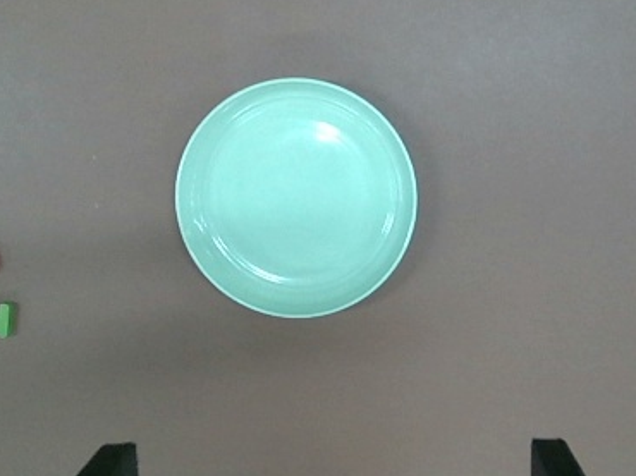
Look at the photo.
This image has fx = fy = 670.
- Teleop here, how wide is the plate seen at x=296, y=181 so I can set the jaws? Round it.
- 20 cm.
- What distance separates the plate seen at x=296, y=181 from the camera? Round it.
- 57 cm.
